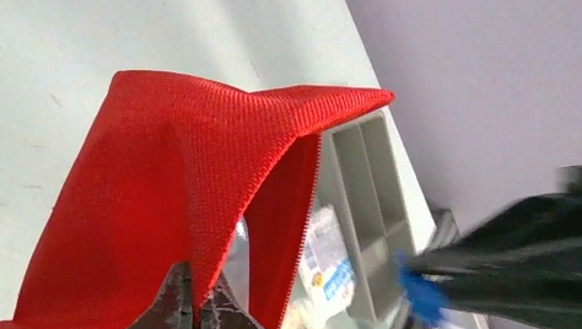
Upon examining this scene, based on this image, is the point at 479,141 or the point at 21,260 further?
the point at 479,141

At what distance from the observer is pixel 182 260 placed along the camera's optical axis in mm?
139

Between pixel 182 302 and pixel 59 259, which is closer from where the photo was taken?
pixel 182 302

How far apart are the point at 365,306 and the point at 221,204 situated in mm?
529

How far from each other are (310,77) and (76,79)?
323 mm

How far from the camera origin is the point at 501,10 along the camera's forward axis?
0.733m

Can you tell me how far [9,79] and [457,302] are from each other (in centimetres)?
30.3

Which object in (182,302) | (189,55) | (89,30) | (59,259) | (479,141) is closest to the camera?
(182,302)

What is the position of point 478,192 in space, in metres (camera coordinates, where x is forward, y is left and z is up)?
(0.890, -0.290, -0.046)

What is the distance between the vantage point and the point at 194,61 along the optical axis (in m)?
0.489

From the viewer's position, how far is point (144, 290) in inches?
5.64

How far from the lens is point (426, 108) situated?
0.847 metres

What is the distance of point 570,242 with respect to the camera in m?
0.234

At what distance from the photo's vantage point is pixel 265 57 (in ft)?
1.908

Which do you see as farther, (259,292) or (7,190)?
(7,190)

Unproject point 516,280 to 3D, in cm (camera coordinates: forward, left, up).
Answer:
(24.1, -9.5, -5.1)

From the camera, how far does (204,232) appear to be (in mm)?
118

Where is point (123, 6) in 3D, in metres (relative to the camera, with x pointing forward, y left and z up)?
(0.430, 0.139, 0.130)

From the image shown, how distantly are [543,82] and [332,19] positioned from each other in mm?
291

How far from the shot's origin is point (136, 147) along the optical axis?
5.83 inches

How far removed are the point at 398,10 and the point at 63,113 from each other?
1.793 feet

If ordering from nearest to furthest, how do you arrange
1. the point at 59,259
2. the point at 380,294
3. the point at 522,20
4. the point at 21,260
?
the point at 59,259 → the point at 21,260 → the point at 380,294 → the point at 522,20

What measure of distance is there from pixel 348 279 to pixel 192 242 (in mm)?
497
